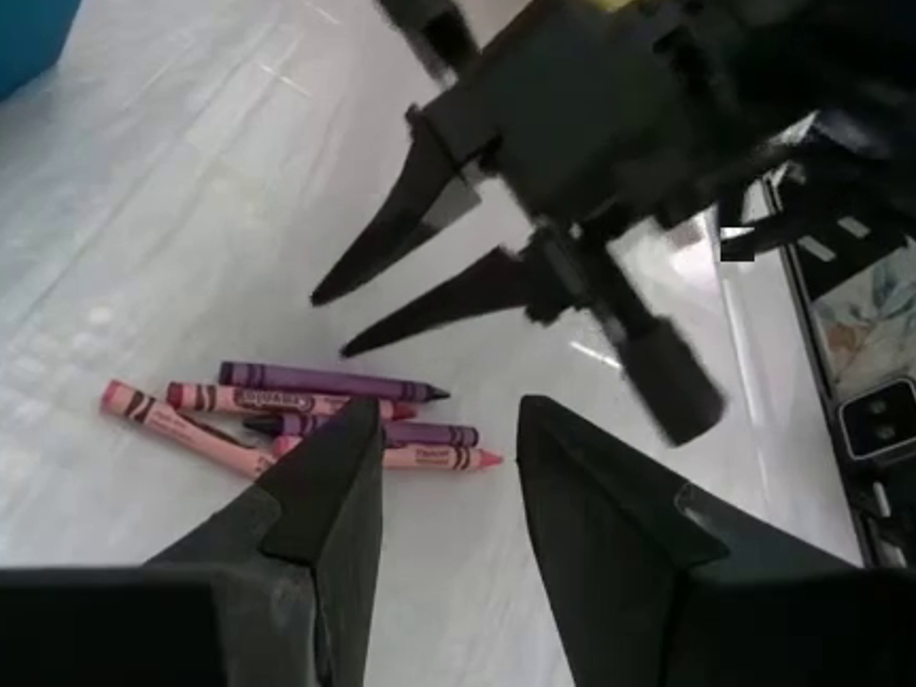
Fingertips to the purple crayon at (406,432), what's the distance?
A: 0.263 m
B: 0.145 m
C: 0.080 m
Answer:
B
